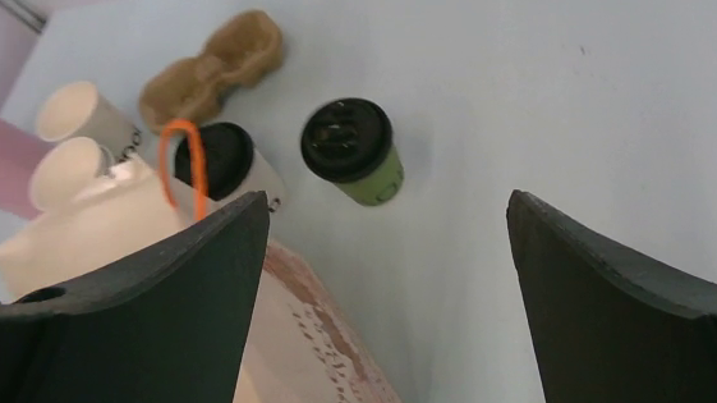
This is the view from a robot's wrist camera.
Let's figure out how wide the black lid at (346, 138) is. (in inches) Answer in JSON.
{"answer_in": 3.3}
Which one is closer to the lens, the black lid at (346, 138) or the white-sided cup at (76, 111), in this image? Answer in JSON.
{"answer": "black lid"}
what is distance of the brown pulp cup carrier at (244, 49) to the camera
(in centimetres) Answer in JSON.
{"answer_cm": 70.6}
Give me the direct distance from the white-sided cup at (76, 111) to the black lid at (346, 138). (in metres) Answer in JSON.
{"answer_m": 0.403}
